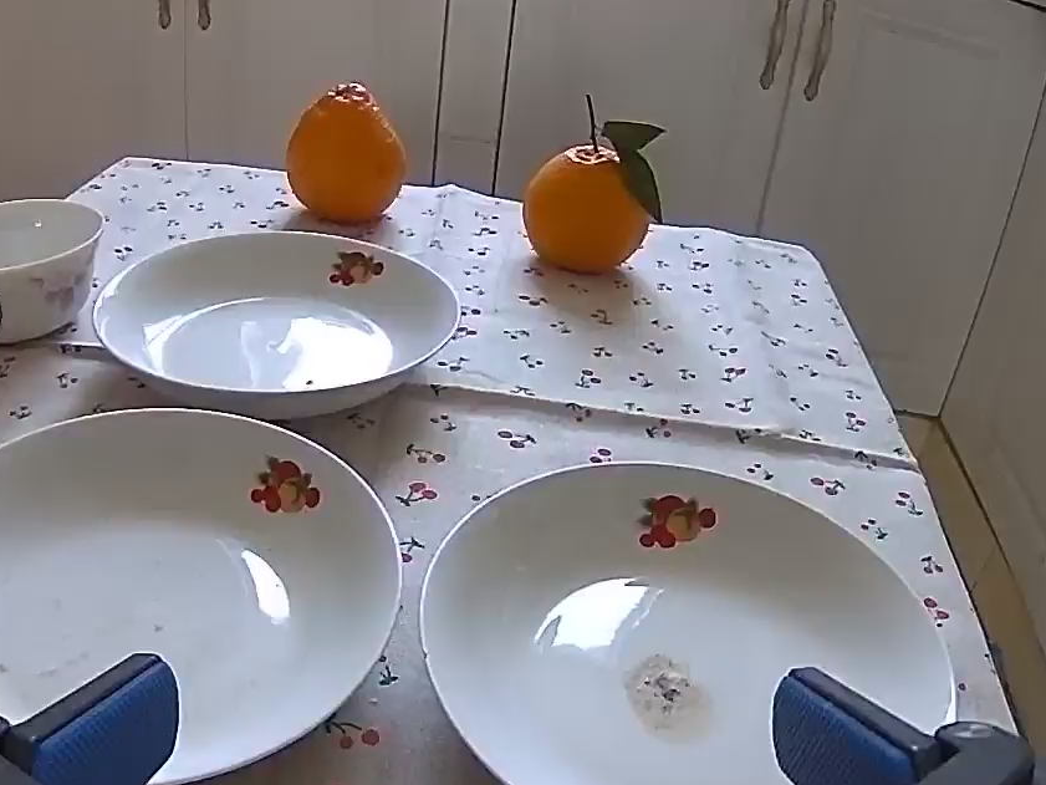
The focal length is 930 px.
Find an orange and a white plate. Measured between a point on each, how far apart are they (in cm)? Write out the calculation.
Orange: at (347, 161), depth ≈ 58.9 cm
White plate: at (617, 621), depth ≈ 33.1 cm
Difference in the image plane ≈ 29.0 cm
Depth difference = 58.9 - 33.1 = 25.8 cm
Total distance = sqrt(difference in the image plane^2 + depth difference^2) = sqrt(29.0^2 + 25.8^2) = 38.8 cm
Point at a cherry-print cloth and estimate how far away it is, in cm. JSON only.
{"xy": [720, 357], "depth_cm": 52.4}
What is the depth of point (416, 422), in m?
0.431
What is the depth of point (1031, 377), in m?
1.105
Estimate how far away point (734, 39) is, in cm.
111.1
